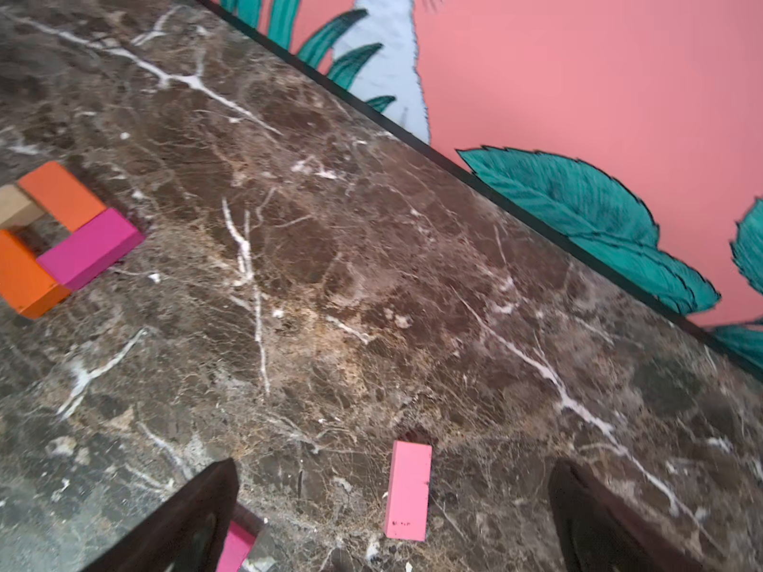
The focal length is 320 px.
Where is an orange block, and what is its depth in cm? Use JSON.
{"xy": [56, 189], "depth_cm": 25.2}
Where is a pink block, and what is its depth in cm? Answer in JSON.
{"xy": [106, 237], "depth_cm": 25.0}
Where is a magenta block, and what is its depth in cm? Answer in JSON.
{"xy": [240, 541], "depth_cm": 21.0}
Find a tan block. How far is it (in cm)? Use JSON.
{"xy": [11, 209], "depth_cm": 24.2}
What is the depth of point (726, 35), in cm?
21.6
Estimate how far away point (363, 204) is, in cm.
32.3
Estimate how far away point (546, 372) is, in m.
0.310
